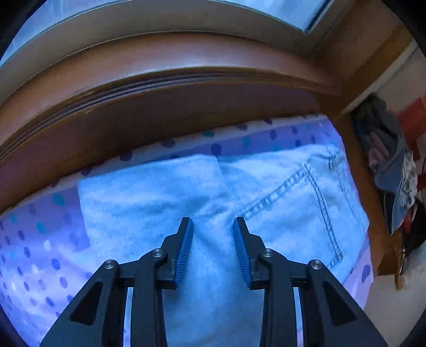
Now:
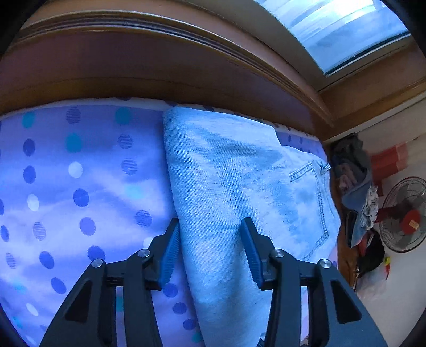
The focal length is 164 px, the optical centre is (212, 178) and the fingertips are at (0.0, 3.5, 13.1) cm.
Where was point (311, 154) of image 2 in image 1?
[309, 147]
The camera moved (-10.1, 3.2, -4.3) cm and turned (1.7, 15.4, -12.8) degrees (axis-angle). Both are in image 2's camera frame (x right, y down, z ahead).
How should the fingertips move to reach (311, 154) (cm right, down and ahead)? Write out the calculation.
Match in image 1: (309, 147)
Lens distortion: too large to triangulate
Estimated depth ≈ 25.7 cm
Right of the camera ≈ 17.9 cm
Down from the camera ≈ -4.4 cm
Offset = (right, down, depth) - fingertips = (17.9, -4.4, 25.7) - (0.0, 3.5, 13.1) = (17.9, -7.9, 12.6) cm
Would the fingertips close on that exact spot? no
